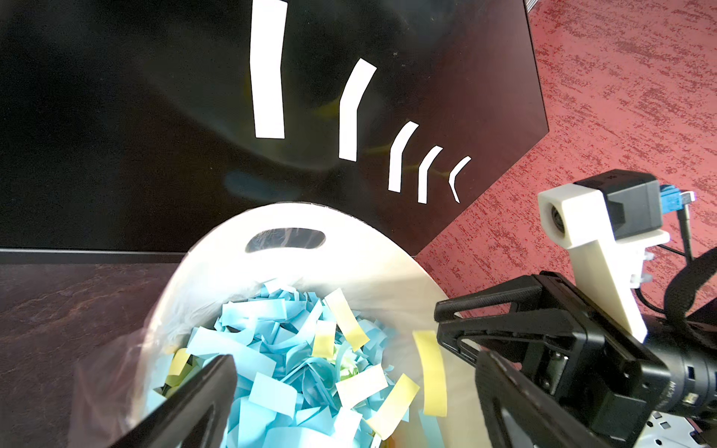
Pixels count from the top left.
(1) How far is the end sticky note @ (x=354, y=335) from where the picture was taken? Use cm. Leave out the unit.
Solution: 26.2
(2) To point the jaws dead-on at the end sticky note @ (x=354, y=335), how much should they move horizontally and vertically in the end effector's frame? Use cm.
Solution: left 0.1, down 12.8
